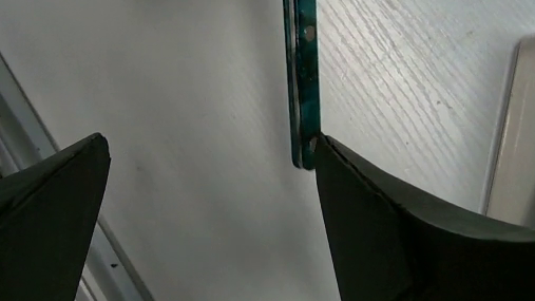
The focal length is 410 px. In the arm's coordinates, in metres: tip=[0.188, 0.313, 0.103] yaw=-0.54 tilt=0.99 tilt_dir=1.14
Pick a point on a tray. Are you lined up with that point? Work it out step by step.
Tray: at (534, 146)
Going straight down, the gripper lands at: (243, 143)
Error right in the picture ≈ 0.153 m
Error up in the picture ≈ 0.000 m
Picture right, in the arm's axes = (cos(yaw), sin(yaw)) = (cos(-0.54), sin(-0.54)) = (0.858, -0.514)
Picture up, in the arm's axes = (-sin(yaw), cos(yaw)) = (0.514, 0.858)
Move = error right · picture right + error up · picture up = 0.153 · (0.858, -0.514) + 0.000 · (0.514, 0.858) = (0.131, -0.079) m
Target = tip + move = (0.188, 0.313) + (0.131, -0.079) = (0.319, 0.234) m
Length of the move = √(0.131² + (-0.079)²) = 0.153 m
Lined up (within 0.02 m)? 0.153 ≥ 0.02, so no
